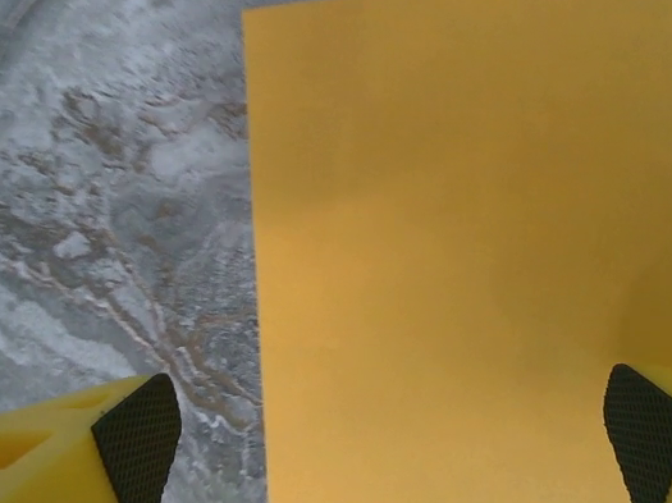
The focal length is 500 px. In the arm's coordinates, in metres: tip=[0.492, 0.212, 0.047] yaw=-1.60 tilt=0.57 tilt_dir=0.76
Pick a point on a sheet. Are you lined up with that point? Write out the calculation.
Sheet: at (512, 216)
Spot straight below the gripper: (437, 349)
Offset right in the image ~ 0.018 m
Offset up in the image ~ 0.032 m
Image right, in the arm's axes = (cos(yaw), sin(yaw)) = (cos(-1.60), sin(-1.60)) = (-0.029, -1.000)
Image up, in the arm's axes = (-sin(yaw), cos(yaw)) = (1.000, -0.029)
Move = offset right * image right + offset up * image up = 0.018 * (-0.029, -1.000) + 0.032 * (1.000, -0.029) = (0.031, -0.019) m
New position = tip + move = (0.492, 0.212) + (0.031, -0.019) = (0.523, 0.193) m
Distance to move = sqrt(0.031**2 + (-0.019)**2) = 0.036 m
Lined up (within 0.02 m)? 0.036 >= 0.02, so no
